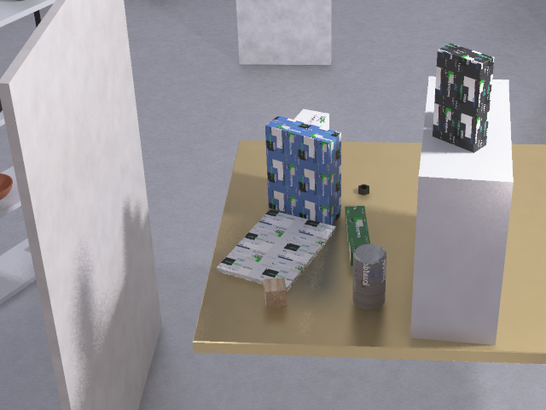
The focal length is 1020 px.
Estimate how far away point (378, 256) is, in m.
2.017
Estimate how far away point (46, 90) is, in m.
1.921
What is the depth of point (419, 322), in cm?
197.1
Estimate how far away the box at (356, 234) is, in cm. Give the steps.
Physical span ≈ 4.7 cm
Opposite edges: (347, 236), (368, 233)
Apparent span = √((368 - 347)² + (236 - 233)²) = 21 px
Depth = focal length × physical span / apparent span = 1020 × 4.7 / 21 = 228.3 cm
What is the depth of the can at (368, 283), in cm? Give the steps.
Physical span ≈ 13.3 cm
Opposite edges: (368, 309), (370, 244)
Apparent span = √((370 - 368)² + (309 - 244)²) = 65 px
Depth = focal length × physical span / apparent span = 1020 × 13.3 / 65 = 208.7 cm
